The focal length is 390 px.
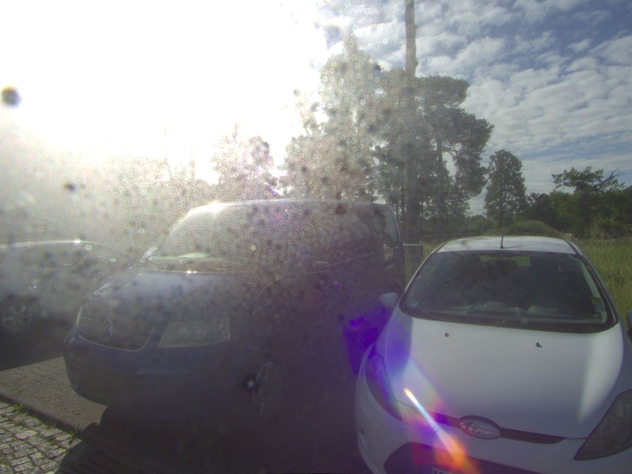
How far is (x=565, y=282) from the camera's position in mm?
4282

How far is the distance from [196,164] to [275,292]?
3323 cm

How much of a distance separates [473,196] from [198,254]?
153ft

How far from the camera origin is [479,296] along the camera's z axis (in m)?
3.97

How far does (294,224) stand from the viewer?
3.75 metres

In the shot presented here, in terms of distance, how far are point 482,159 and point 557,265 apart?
149 ft

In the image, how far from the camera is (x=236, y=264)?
319 centimetres

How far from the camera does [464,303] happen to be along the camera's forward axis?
13.2ft

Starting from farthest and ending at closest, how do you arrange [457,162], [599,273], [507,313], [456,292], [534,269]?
[457,162] > [507,313] > [456,292] > [534,269] > [599,273]

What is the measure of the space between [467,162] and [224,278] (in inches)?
1786

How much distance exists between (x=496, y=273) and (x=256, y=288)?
10.1 ft

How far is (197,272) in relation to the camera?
3.13 meters

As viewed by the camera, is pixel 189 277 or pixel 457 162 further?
pixel 457 162

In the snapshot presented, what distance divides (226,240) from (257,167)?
185 feet

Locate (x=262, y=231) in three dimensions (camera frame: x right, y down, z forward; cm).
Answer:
(-69, -7, 499)

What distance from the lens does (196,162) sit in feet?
111

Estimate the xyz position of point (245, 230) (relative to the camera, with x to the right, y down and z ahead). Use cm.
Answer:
(-90, -8, 492)

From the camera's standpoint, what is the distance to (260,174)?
6344 cm

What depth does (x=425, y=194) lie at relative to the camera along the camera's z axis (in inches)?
2230

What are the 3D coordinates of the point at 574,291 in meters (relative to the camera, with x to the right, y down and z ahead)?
(2.41, 0.49, 3.66)

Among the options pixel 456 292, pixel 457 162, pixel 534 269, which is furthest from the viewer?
pixel 457 162

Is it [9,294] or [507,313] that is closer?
[507,313]
